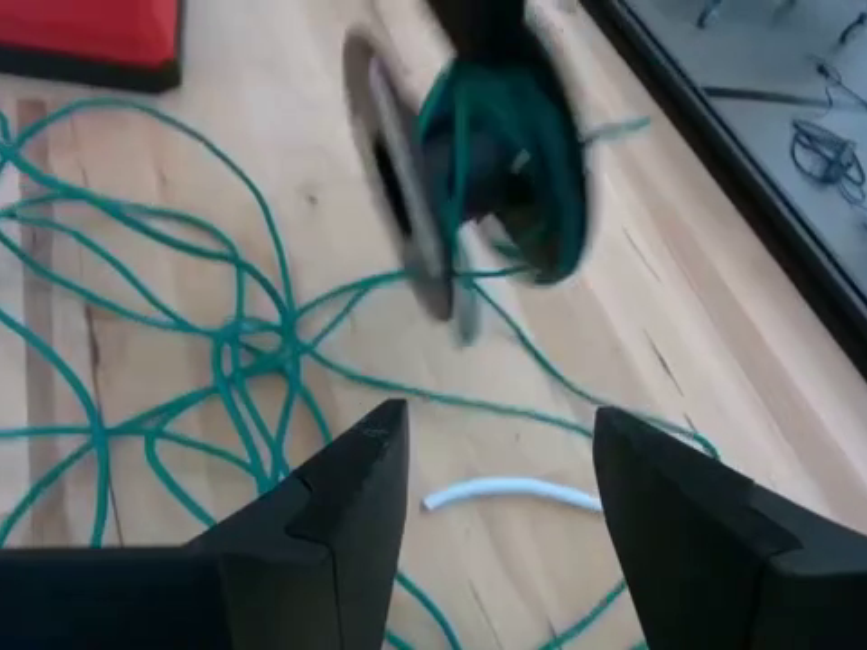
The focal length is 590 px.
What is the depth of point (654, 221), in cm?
31.8
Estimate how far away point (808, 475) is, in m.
0.25
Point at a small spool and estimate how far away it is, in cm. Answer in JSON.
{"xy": [513, 204], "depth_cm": 13.4}
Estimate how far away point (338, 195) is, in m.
0.25
